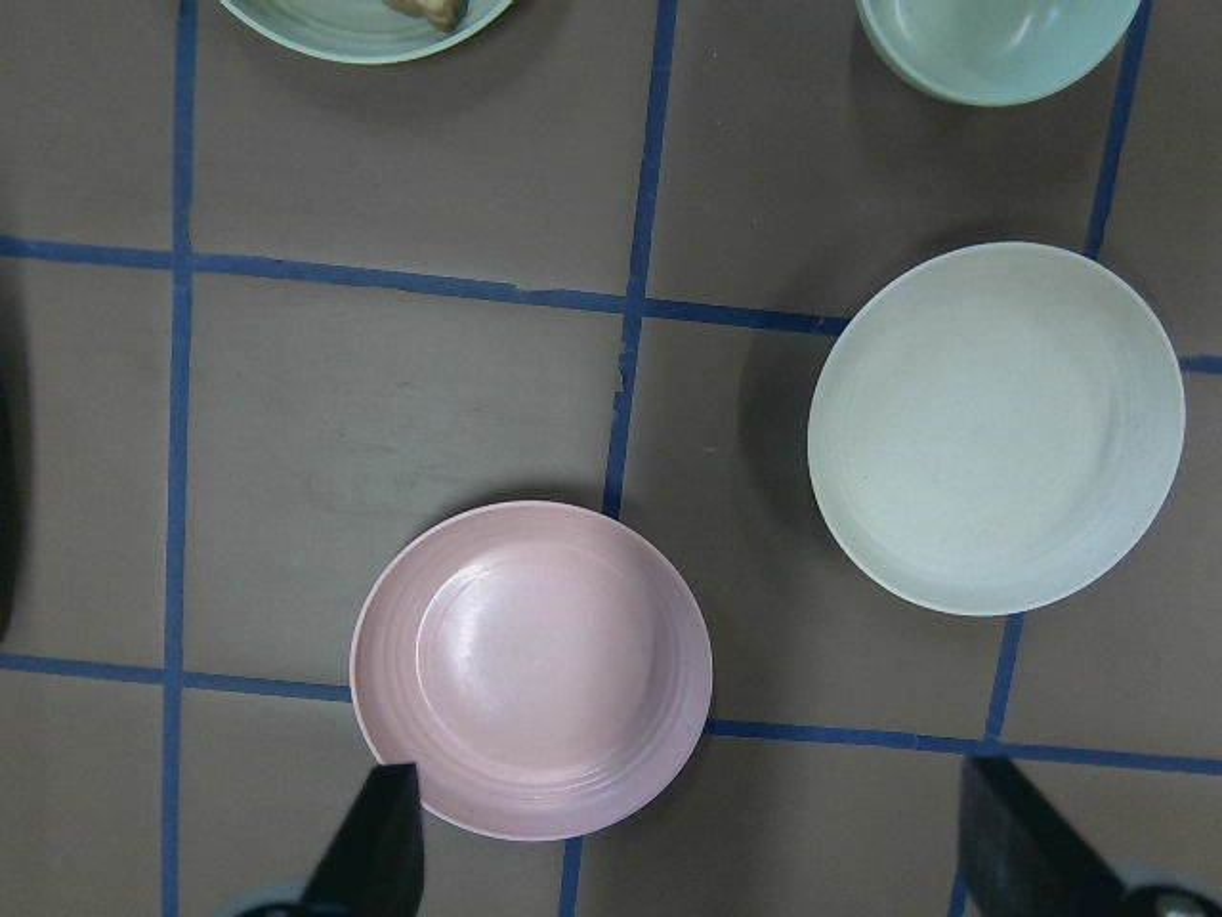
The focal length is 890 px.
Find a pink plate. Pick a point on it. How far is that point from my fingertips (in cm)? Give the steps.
Where the fingertips would meet: at (684, 779), depth ≈ 16.0 cm
Pink plate: at (531, 660), depth ≈ 51.9 cm
Ahead = object depth - fingertip depth = 51.9 - 16.0 = 35.9 cm
Right of the fingertips ≈ -6.2 cm
Down from the fingertips ≈ 5.8 cm
Straight-line distance = √(ahead² + right² + down²) = √(35.9² + (-6.2)² + 5.8²) = 36.9 cm
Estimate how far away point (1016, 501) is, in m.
0.500
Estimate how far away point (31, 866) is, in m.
0.540
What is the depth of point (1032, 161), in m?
0.471
